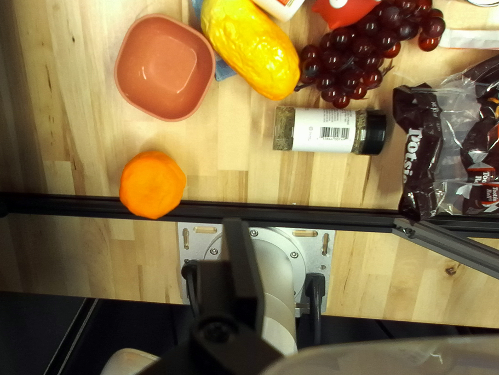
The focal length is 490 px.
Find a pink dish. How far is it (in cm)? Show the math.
Location: (165, 67)
Opposite edges: (143, 111), (184, 24)
Span in pixels = sqrt((184 - 143)^2 + (111 - 24)^2) = 96 px
True span: about 9.4 cm
Depth = focal length * true span / span in pixels = 490 * 9.4 / 96 = 48.0 cm
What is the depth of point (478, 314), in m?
0.600
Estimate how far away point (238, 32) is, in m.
0.438
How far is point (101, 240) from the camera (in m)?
0.634
